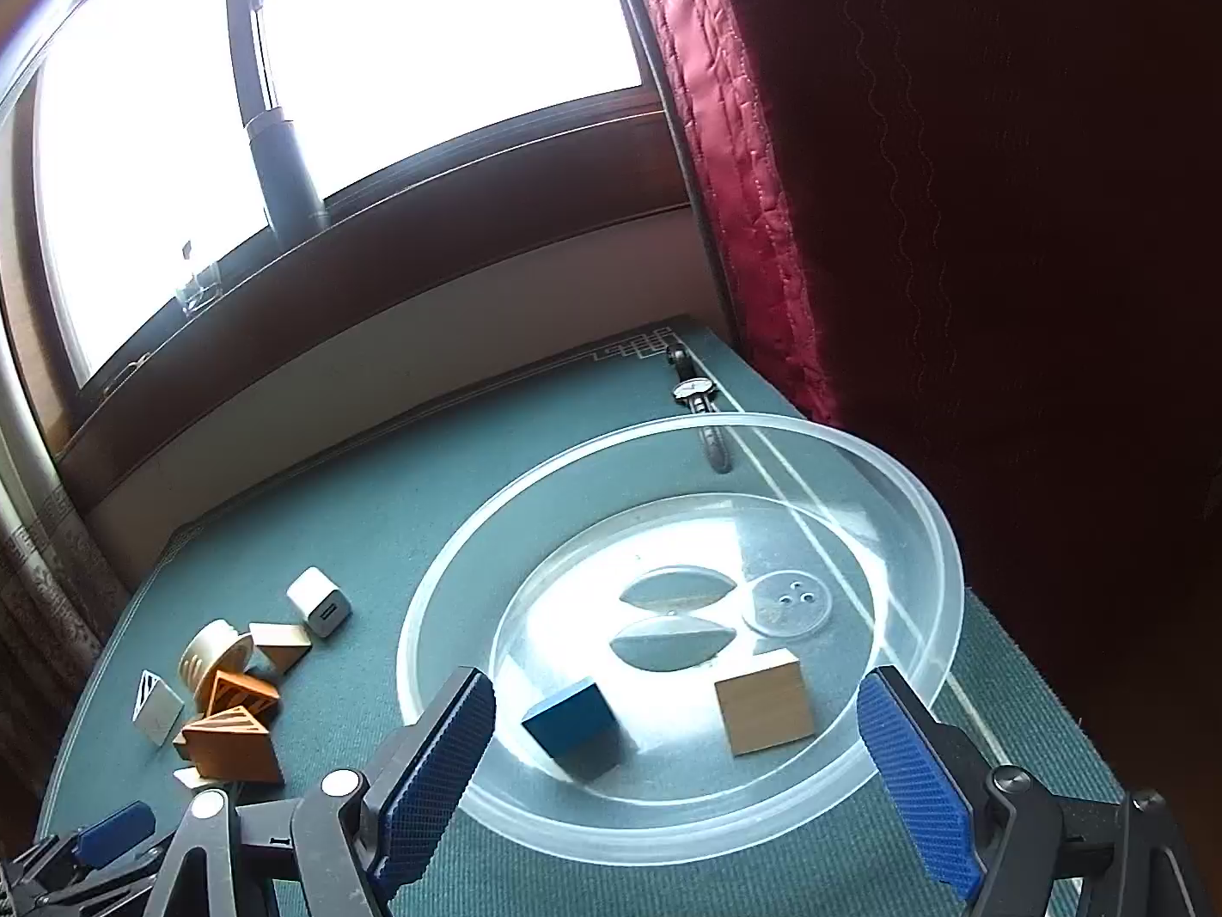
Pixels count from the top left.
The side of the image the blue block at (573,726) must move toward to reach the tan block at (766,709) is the right.
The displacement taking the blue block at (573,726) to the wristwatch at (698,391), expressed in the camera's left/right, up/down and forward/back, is 51 mm right, 169 mm up and 197 mm forward.
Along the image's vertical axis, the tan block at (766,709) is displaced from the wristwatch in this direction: down.
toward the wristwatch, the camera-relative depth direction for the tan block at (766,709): farther
